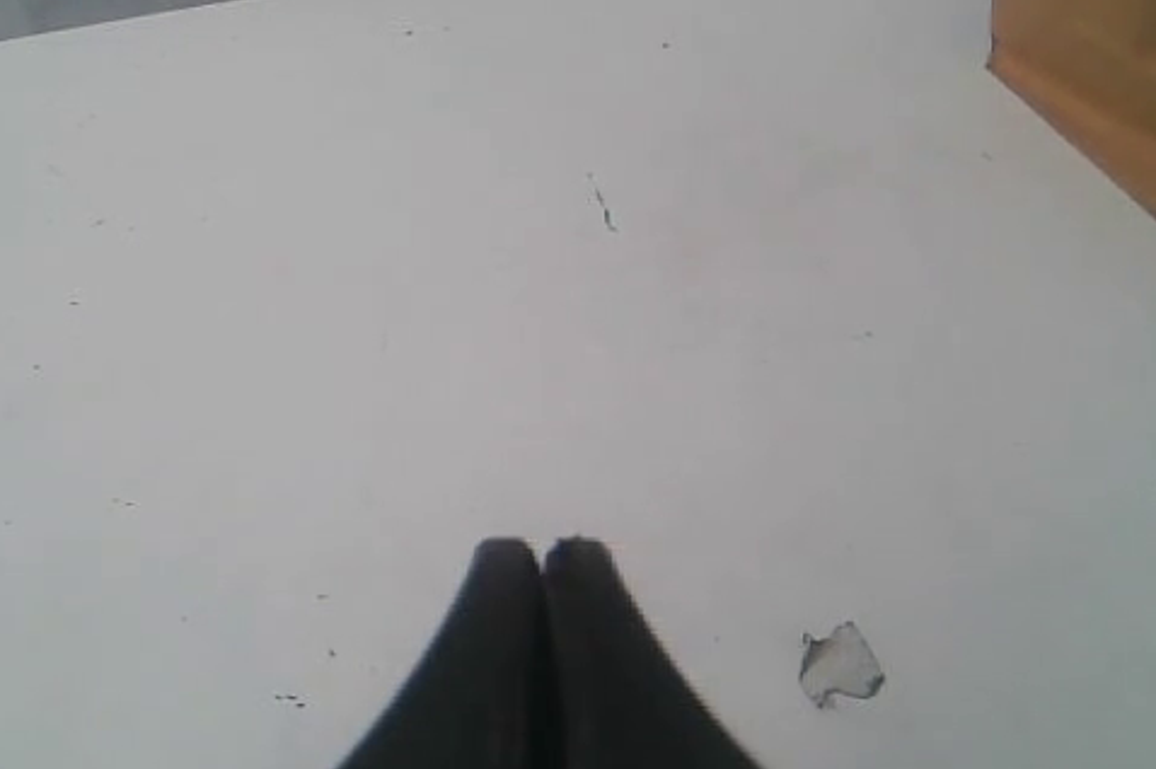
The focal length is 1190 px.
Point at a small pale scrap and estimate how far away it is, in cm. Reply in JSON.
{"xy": [835, 663], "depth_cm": 29.6}
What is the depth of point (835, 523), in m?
0.330
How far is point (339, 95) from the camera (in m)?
0.556
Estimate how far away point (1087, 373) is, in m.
0.364
